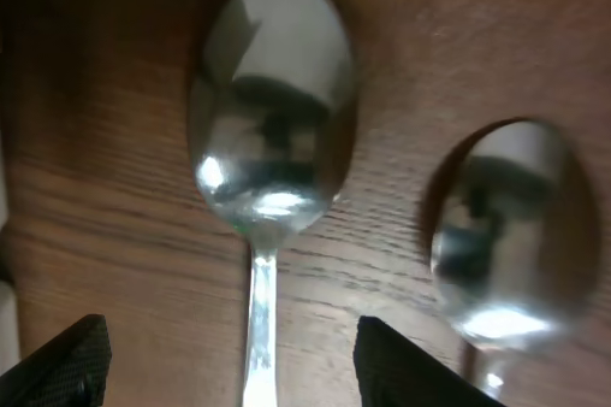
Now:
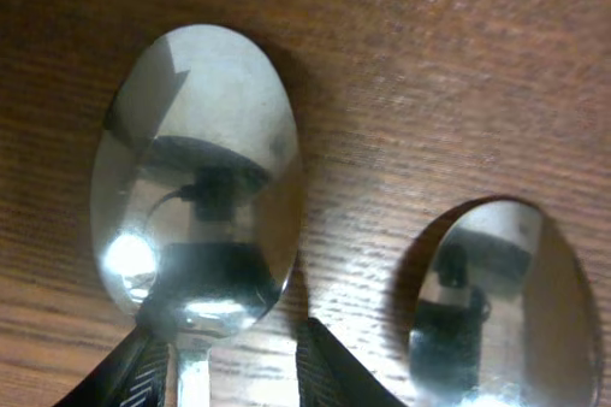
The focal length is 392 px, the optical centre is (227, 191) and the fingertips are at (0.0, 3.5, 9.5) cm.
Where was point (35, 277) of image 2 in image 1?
[124, 186]
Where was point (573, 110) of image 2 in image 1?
[589, 41]
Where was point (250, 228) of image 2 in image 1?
[311, 150]
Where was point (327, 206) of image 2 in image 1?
[371, 128]
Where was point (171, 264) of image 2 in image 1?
[248, 179]
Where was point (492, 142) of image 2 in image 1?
[517, 70]
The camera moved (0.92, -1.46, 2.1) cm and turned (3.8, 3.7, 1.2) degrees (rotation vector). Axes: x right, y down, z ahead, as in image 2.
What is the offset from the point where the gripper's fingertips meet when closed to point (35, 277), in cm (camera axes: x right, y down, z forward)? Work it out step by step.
In image 1: (124, 186)
Lens distortion: small
Without the rotation = (124, 186) rotated by (-3.8, -3.7, -1.2) degrees = (96, 215)
Parallax in y = 215 - 277 = -62 px
Pixels from centre = 215 - 191 = 24 px
Depth = (focal length * move down - pixels from centre * move ahead) / parallax = (392 * (-1.46) - 24 * 2.1) / (-62) = (-572.32 - 50.4) / (-62) = -622.72 / (-62) = 10.0 cm
Right of the camera = (x - centre x) * depth / focal length = (35 - 227) * 10.0 / 392 = -4.9 cm
Down from the camera = (y - centre y) * depth / focal length = (277 - 191) * 10.0 / 392 = 2.2 cm
From the fingertips = (right, down, depth) - fingertips = (-4.9, 2.2, 10.0) - (0.0, 3.5, 9.5) = (-4.9, -1.3, 0.5) cm
Between the fingers? maybe
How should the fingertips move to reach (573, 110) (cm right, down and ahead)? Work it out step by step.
In image 1: (589, 41)
Lens distortion: small
Without the rotation = (589, 41) rotated by (-3.8, -3.7, -1.2) degrees = (535, 71)
Parallax in y = 71 - 110 = -39 px
Pixels from centre = 71 - 191 = -120 px
Depth = (focal length * move down - pixels from centre * move ahead) / parallax = (392 * (-1.46) - (-120) * 2.1) / (-39) = (-572.32 - (-252)) / (-39) = -320.32 / (-39) = 8.2 cm
Right of the camera = (x - centre x) * depth / focal length = (573 - 227) * 8.2 / 392 = 7.2 cm
Down from the camera = (y - centre y) * depth / focal length = (110 - 191) * 8.2 / 392 = -1.7 cm
From the fingertips = (right, down, depth) - fingertips = (7.2, -1.7, 8.2) - (0.0, 3.5, 9.5) = (7.2, -5.2, -1.3) cm
Between the fingers? no
